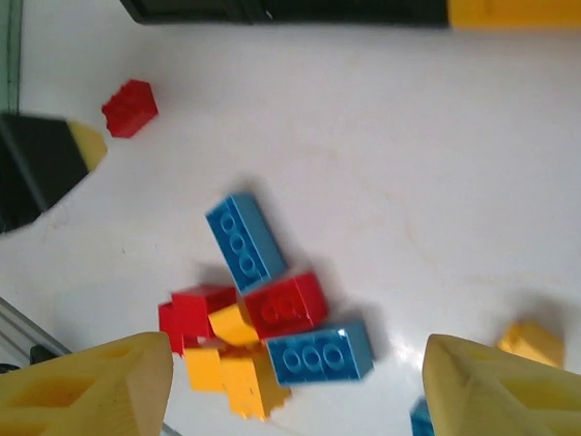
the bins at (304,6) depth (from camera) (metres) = 0.219
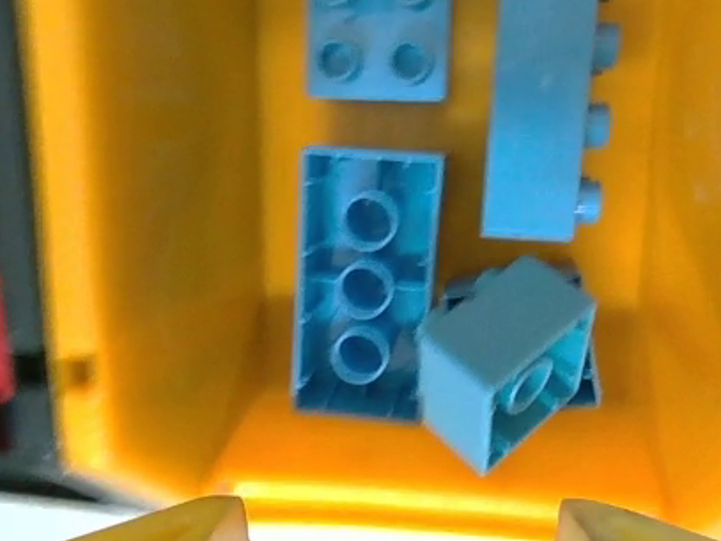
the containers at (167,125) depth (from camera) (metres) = 0.133
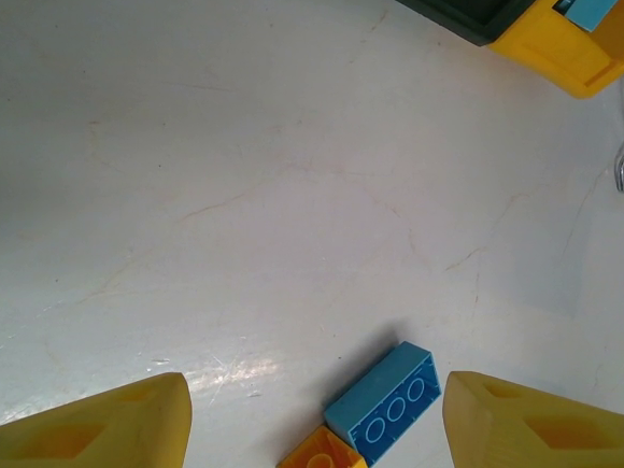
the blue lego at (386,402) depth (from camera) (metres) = 0.215
